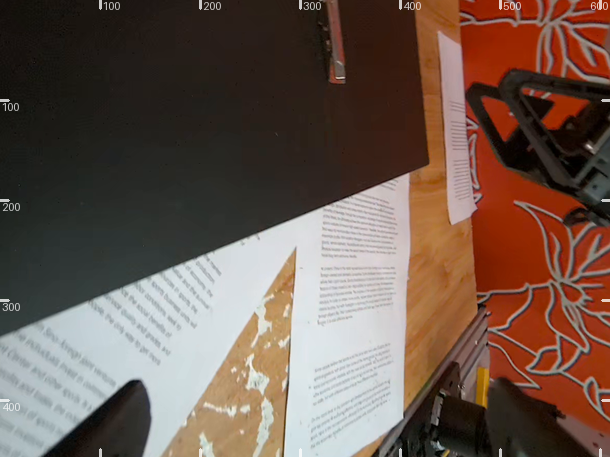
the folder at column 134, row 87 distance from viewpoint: 18.8 cm.
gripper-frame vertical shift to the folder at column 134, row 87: 5.4 cm up.
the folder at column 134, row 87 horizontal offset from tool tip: 9.6 cm left.
